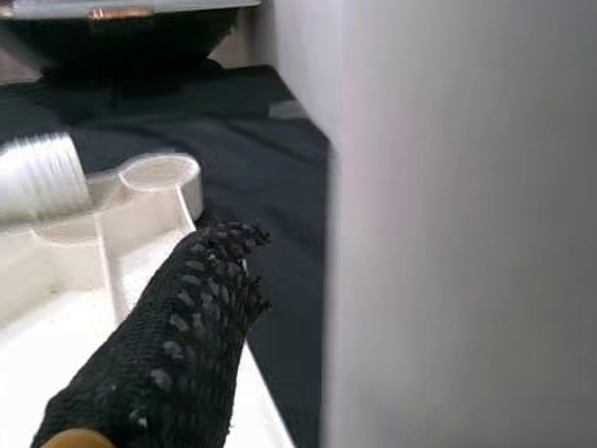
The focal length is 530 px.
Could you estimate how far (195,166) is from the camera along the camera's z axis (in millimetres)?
394

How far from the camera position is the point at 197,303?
0.075 m

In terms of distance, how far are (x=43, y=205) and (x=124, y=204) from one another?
0.048 meters

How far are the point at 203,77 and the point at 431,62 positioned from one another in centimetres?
69.6

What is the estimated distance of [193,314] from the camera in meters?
0.073

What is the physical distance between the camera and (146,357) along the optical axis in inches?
2.54

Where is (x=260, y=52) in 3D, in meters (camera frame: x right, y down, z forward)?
(-0.051, -0.238, 0.734)

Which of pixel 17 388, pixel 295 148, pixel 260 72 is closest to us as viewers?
pixel 17 388

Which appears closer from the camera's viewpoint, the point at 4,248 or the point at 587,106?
the point at 587,106

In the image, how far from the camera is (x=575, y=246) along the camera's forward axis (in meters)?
0.038

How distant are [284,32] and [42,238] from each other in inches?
16.49

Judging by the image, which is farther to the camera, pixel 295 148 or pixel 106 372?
pixel 295 148

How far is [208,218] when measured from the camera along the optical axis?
0.399 metres

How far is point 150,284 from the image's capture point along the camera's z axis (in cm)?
8.0

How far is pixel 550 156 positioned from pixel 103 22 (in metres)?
0.657

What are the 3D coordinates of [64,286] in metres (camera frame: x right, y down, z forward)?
(-0.136, 0.036, 0.324)

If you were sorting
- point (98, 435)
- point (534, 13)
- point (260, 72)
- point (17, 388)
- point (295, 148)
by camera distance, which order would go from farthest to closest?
1. point (260, 72)
2. point (295, 148)
3. point (17, 388)
4. point (98, 435)
5. point (534, 13)

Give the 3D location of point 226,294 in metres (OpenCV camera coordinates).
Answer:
(-0.011, 0.010, 0.081)

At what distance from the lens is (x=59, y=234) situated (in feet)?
1.094

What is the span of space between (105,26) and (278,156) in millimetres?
284

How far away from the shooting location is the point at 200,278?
0.260 feet

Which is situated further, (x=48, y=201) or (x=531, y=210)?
(x=48, y=201)
